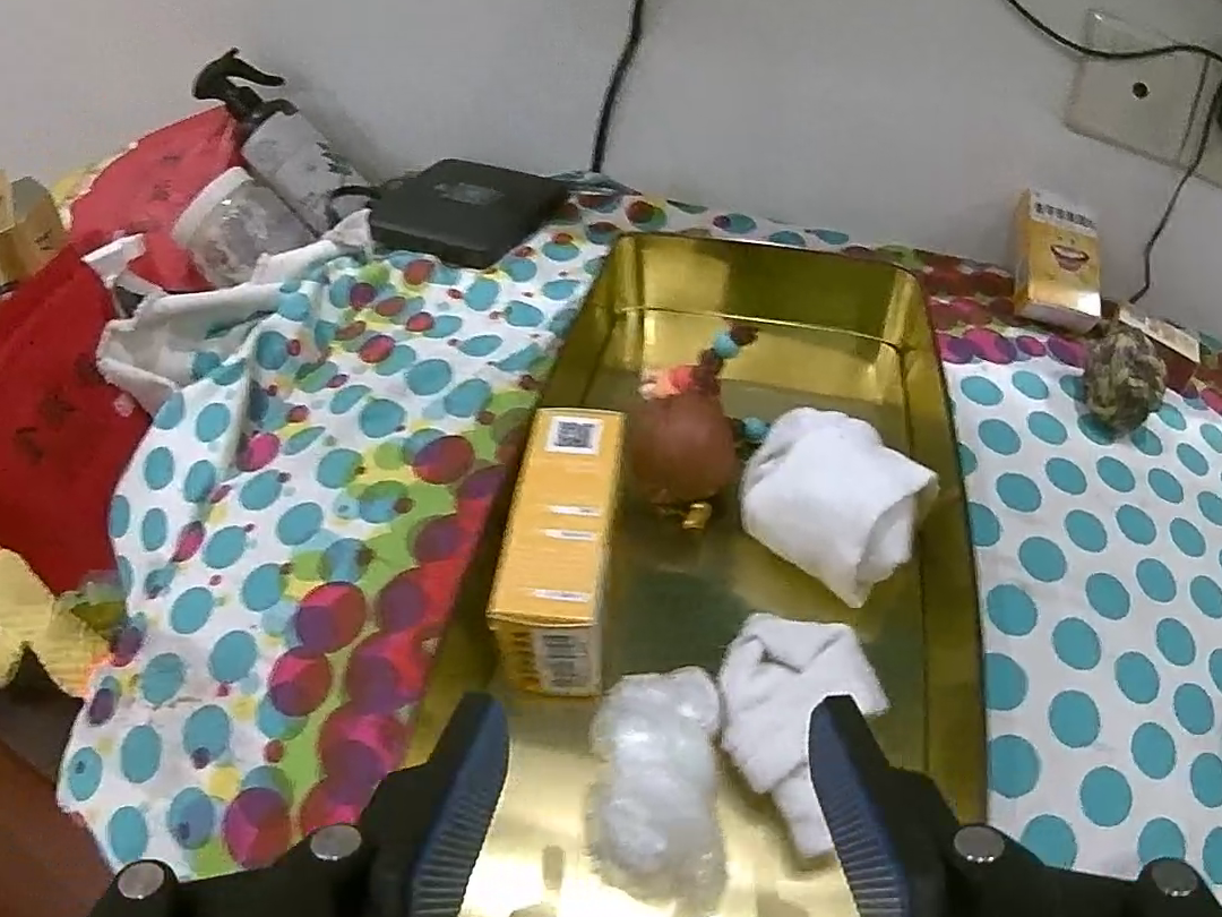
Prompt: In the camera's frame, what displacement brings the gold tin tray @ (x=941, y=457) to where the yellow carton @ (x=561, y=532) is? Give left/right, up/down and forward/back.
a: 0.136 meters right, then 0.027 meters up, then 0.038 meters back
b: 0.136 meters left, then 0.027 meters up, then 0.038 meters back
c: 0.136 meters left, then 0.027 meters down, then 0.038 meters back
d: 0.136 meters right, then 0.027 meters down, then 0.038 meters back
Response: c

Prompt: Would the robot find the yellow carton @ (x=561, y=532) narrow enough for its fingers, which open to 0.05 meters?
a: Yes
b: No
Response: a

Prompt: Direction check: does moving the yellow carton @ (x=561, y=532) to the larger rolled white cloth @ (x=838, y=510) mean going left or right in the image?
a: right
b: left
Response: a

